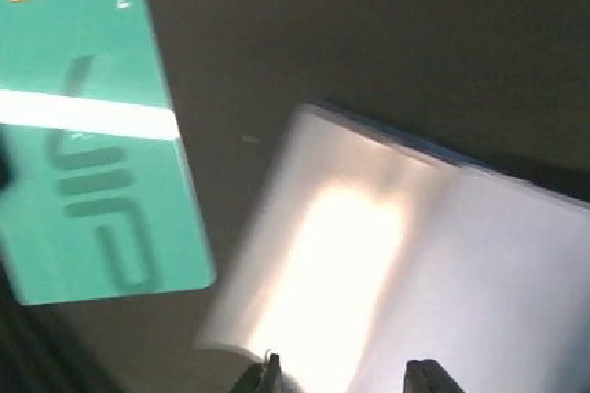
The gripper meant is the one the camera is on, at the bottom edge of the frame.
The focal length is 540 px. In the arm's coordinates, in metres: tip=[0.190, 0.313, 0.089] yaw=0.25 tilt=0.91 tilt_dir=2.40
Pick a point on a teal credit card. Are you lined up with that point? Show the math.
Teal credit card: pixel (32, 0)
Going straight down, the gripper lands at: (473, 377)
Error right in the picture ~ -0.050 m
Error up in the picture ~ 0.078 m
Picture right, in the arm's axes = (cos(yaw), sin(yaw)) = (cos(0.25), sin(0.25)) = (0.969, 0.247)
Picture up, in the arm's axes = (-sin(yaw), cos(yaw)) = (-0.247, 0.969)
Move = error right * picture right + error up * picture up = -0.050 * (0.969, 0.247) + 0.078 * (-0.247, 0.969) = (-0.068, 0.063) m
New position = tip + move = (0.190, 0.313) + (-0.068, 0.063) = (0.122, 0.376) m
Length of the move = sqrt((-0.068)**2 + 0.063**2) = 0.093 m
Lined up (within 0.02 m)? 0.093 >= 0.02, so no
